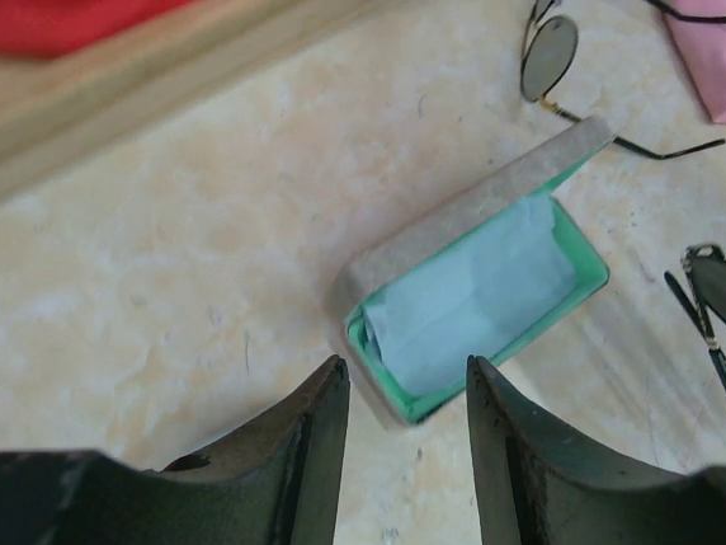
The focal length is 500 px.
Operator: Find the distance between the light blue cloth near (x=470, y=299) and the camera.
Robot: Approximately 29.0 cm.
Operator: Which way, and how far, should the hand shift sideways to be centered on the light blue cloth near (x=470, y=299)?
Robot: 3.6 cm to the right.
